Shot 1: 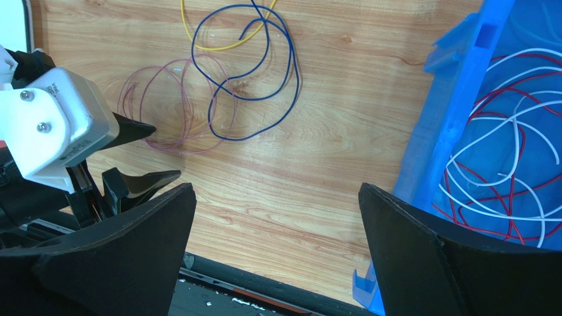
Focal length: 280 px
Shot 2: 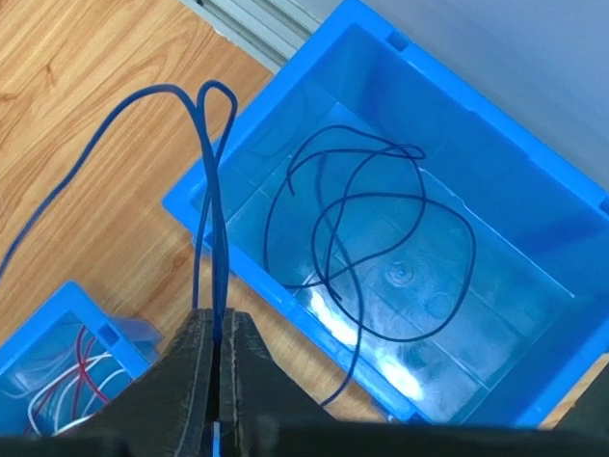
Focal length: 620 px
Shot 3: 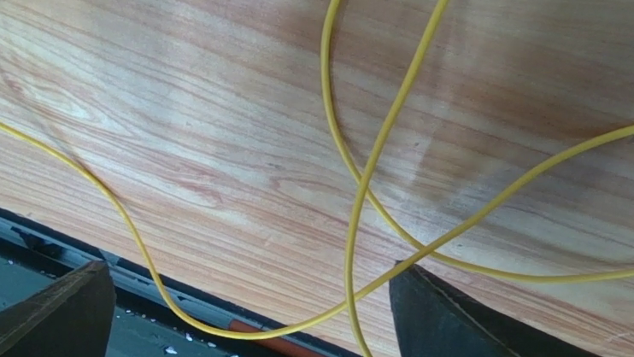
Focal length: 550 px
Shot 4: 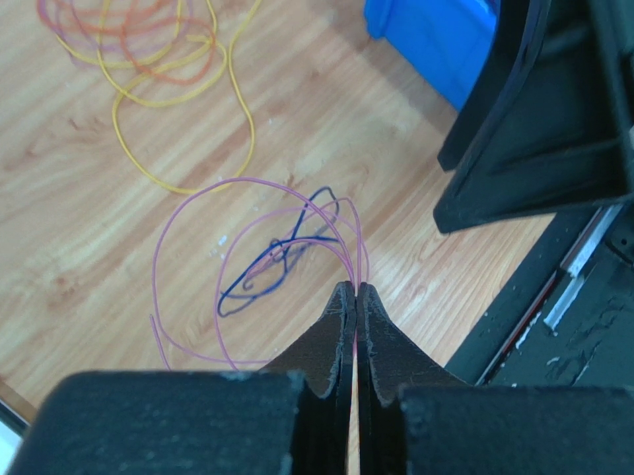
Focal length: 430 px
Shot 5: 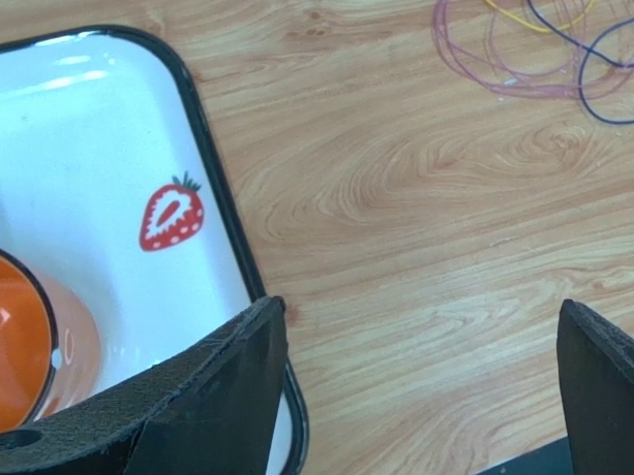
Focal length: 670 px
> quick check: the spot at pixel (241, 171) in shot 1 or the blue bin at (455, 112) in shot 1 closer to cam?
blue bin at (455, 112) in shot 1
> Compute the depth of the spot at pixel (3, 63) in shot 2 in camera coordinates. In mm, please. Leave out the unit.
447
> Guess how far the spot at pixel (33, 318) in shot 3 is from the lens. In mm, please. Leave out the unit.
94
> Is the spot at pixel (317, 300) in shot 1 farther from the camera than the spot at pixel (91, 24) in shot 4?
Nope.
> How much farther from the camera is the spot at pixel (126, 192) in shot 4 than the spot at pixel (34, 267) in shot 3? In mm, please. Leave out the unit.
118
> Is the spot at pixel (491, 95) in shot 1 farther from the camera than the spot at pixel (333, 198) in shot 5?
Nope.
